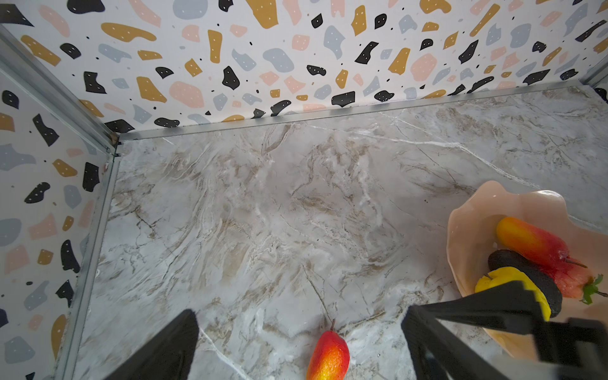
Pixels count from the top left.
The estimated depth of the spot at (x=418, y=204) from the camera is 393 millimetres.
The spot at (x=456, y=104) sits 500 millimetres from the camera.
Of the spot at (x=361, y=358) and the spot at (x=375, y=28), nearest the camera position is the spot at (x=361, y=358).
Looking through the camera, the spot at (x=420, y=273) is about 344 millimetres away.
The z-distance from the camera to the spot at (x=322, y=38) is 380 millimetres.
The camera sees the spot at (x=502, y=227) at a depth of 336 millimetres.
